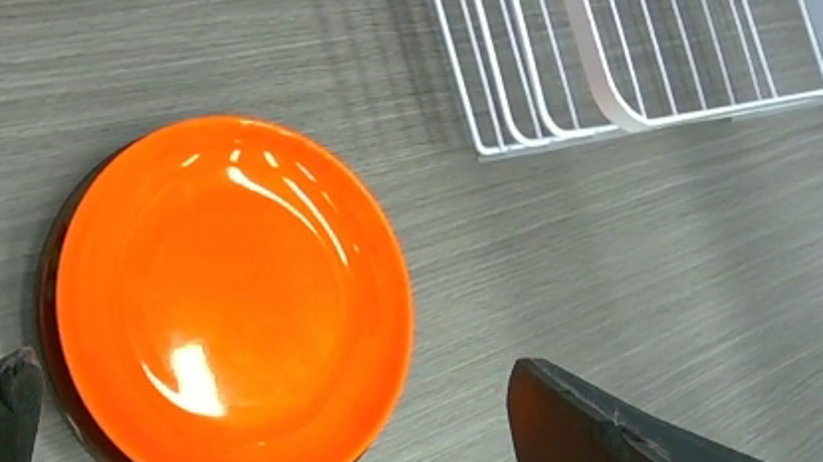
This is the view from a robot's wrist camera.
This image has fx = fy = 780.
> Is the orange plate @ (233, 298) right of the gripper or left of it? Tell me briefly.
Left.
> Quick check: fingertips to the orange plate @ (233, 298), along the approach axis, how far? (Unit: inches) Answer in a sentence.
That'd be 4.5 in.
